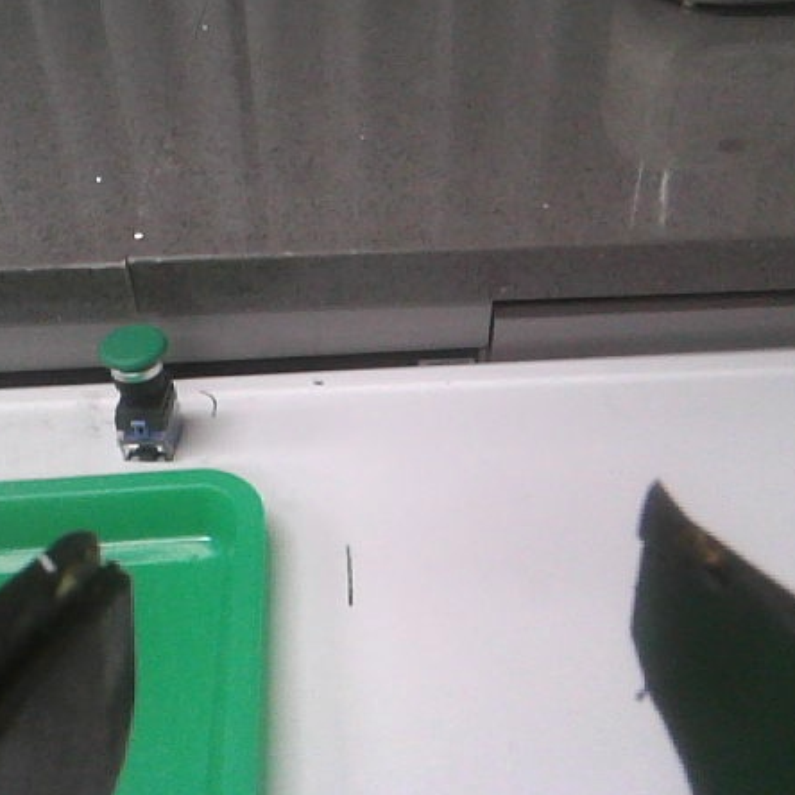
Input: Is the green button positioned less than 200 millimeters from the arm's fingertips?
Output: no
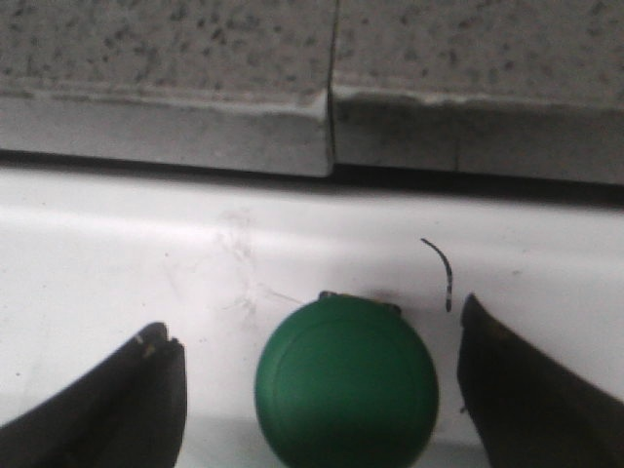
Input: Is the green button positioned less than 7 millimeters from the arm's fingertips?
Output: no
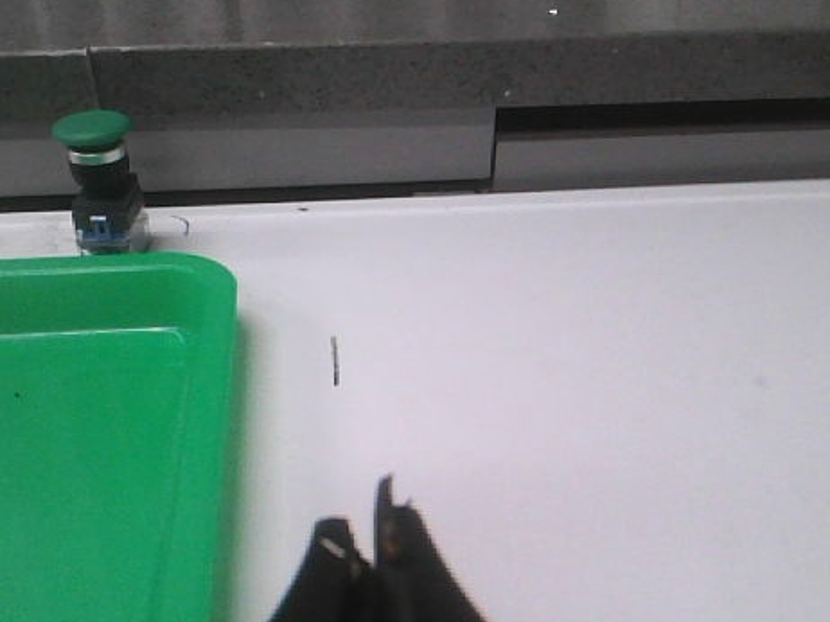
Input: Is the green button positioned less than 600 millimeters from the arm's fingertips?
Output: yes
